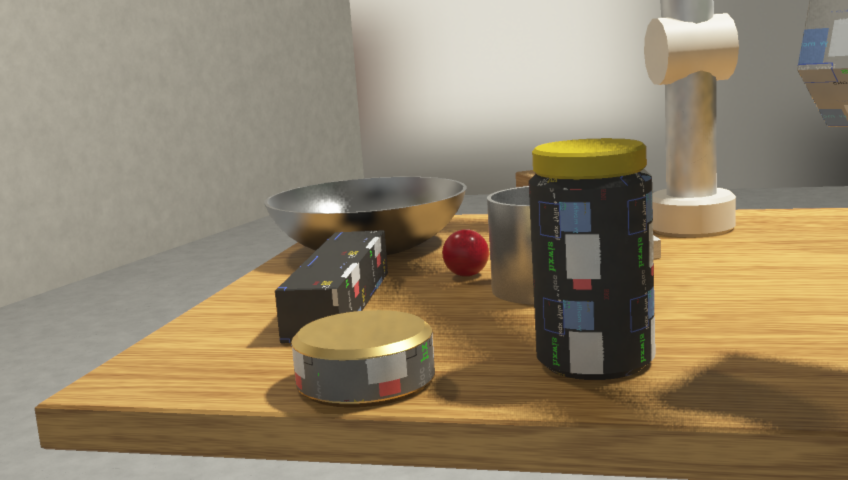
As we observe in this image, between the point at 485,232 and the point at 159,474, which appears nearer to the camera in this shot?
the point at 485,232

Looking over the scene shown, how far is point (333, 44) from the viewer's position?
5.780 metres

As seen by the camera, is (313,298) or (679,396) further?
(313,298)

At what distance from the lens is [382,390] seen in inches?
22.42

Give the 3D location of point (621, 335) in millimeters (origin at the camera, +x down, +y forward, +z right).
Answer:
(55, 580, 115)

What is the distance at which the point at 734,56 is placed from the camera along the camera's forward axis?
35.75 inches

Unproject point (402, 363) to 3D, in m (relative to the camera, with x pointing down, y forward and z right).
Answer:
(0.071, 0.572, -0.012)

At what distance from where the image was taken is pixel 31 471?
229.8 cm

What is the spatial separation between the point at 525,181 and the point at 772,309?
0.336 meters

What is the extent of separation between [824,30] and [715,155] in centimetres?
40.3

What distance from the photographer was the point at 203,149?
4.790m

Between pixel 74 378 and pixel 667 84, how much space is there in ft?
7.896

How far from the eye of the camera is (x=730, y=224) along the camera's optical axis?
36.91 inches

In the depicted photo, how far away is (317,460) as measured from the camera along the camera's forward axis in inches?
22.59

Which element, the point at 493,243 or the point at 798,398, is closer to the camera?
the point at 798,398

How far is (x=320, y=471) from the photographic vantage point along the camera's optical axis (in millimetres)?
2195

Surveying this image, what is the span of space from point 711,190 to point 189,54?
4.061 meters

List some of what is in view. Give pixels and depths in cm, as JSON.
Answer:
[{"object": "jar", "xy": [593, 257], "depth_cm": 56.9}, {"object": "ball", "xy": [465, 252], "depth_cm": 82.6}]
